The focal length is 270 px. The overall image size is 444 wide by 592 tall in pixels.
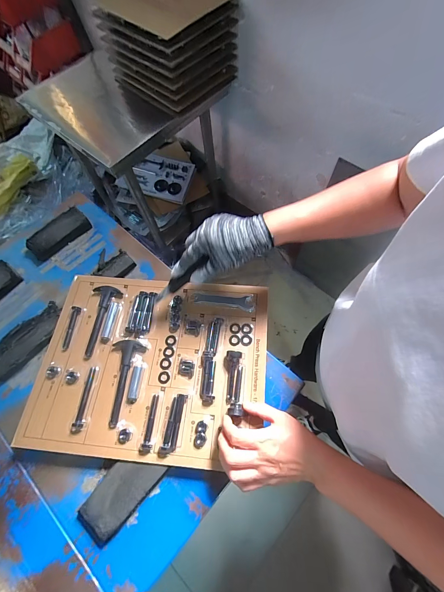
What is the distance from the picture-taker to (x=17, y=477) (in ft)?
1.432

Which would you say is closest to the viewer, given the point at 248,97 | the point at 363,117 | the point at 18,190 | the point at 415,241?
the point at 415,241

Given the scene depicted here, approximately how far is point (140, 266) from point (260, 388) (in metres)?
0.352

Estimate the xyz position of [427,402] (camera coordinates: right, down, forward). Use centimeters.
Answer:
(16.5, 8.5, 21.2)

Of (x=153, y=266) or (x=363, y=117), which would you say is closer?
(x=153, y=266)

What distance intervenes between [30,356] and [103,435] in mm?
215

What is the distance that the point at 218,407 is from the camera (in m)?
0.435

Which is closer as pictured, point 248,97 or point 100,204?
point 248,97

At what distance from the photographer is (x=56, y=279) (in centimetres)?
57.8

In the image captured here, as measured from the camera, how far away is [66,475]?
0.433 m

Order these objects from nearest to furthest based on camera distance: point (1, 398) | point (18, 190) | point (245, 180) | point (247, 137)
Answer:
point (1, 398)
point (247, 137)
point (245, 180)
point (18, 190)

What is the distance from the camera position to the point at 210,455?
0.405 metres

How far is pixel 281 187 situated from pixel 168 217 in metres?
0.622

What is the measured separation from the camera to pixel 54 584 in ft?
1.249

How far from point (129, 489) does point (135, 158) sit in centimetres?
103.3

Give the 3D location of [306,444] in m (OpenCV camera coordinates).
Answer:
(0.117, 0.205, 0.367)

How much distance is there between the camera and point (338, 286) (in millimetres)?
1582

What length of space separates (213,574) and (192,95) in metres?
1.953

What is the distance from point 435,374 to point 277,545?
56.43 inches

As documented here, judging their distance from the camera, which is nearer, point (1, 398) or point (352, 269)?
point (1, 398)

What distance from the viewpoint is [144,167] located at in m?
1.522

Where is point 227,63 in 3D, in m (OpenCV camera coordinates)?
(0.024, -0.915, 1.077)

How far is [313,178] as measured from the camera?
116.6 cm
